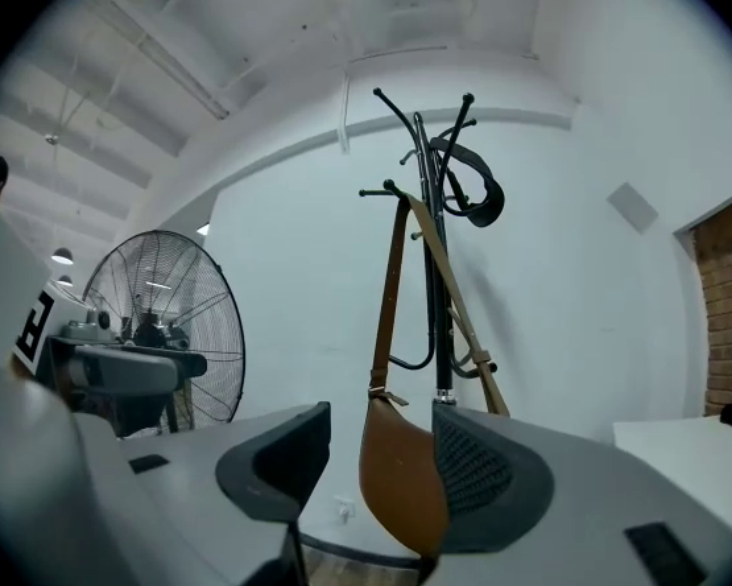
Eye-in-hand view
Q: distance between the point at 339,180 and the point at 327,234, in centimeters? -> 29.5 centimeters
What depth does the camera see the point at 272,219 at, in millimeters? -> 966 millimeters
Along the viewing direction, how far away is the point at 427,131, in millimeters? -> 819 millimeters
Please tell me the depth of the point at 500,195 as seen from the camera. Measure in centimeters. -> 34.4 centimeters
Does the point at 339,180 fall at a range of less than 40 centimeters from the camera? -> No
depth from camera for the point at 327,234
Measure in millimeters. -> 835 millimeters
